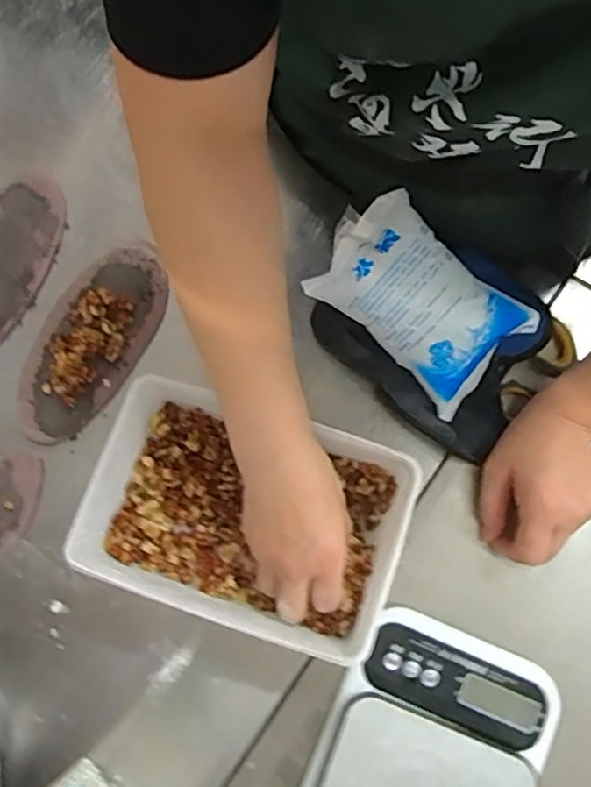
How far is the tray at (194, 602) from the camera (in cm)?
45.5
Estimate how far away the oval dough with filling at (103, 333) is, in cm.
52.7
